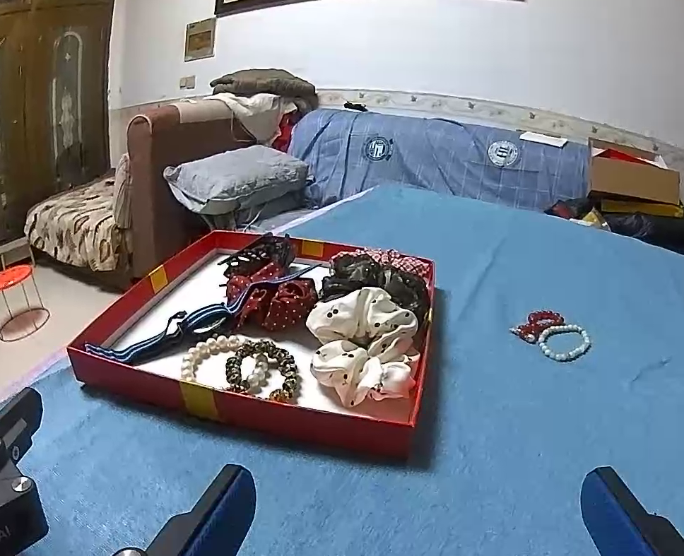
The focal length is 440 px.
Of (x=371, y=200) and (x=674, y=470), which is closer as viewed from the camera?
(x=674, y=470)

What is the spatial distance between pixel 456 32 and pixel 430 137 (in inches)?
24.37

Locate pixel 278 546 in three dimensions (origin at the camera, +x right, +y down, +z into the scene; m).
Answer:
(-0.038, 0.133, 0.188)

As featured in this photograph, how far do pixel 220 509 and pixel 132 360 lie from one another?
27.6 cm

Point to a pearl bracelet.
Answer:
(207,350)

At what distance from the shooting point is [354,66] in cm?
221.9

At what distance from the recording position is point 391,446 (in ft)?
0.800

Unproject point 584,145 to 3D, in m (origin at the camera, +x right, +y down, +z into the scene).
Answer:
(1.042, -0.635, 1.658)

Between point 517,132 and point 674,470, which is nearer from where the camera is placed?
point 674,470

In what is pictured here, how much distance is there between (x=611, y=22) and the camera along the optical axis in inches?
58.09

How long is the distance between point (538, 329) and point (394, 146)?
1.704m

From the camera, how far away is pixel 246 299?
14.47 inches

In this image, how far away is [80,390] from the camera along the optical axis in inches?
11.58

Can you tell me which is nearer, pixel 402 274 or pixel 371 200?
pixel 402 274

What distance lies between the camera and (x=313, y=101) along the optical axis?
2.366 metres

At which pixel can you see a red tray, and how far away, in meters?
(243,408), 0.259 meters

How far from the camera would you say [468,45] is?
6.158ft

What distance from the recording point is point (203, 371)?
31.5 cm

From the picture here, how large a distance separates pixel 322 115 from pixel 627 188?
5.039ft
